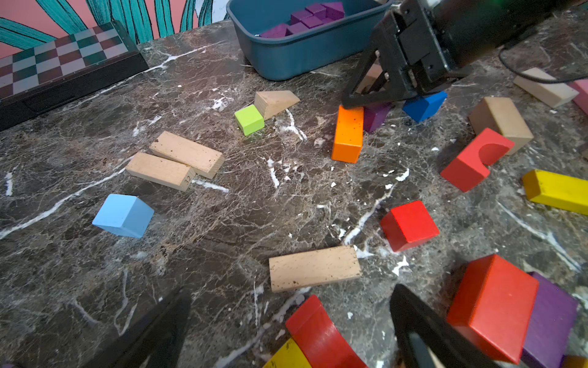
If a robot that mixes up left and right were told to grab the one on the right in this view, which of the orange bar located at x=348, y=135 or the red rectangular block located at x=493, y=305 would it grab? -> the orange bar
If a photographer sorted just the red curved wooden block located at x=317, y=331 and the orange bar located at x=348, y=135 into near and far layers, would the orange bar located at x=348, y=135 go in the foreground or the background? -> the background
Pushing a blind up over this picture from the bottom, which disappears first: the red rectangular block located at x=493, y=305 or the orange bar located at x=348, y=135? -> the red rectangular block
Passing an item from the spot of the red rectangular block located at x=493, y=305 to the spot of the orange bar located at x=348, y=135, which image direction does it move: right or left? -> left
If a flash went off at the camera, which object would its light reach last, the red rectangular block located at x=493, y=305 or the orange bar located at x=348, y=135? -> the orange bar
